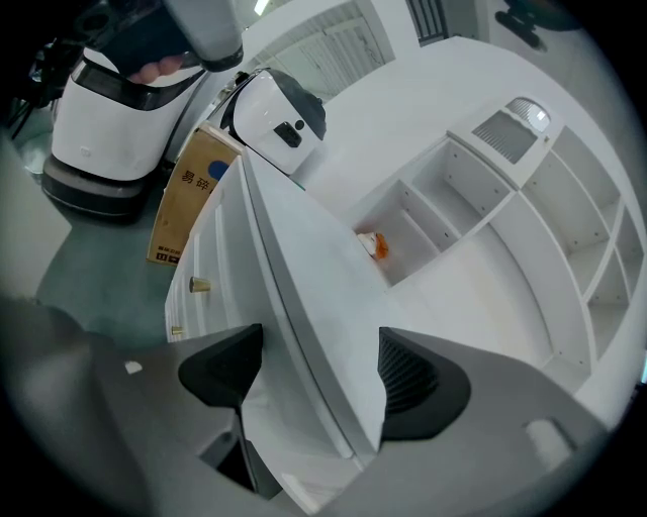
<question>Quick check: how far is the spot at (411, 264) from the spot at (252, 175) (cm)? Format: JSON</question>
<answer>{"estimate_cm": 60.1}</answer>
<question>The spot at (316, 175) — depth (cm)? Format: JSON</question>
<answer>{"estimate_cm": 89.1}</answer>
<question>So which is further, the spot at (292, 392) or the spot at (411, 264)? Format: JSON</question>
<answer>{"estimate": "spot at (411, 264)"}</answer>
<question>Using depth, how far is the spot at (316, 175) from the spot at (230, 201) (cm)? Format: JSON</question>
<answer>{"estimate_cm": 88.5}</answer>
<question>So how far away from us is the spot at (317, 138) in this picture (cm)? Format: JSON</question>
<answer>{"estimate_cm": 73.2}</answer>
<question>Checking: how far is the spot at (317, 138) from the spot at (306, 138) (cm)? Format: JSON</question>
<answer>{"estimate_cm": 7.5}</answer>
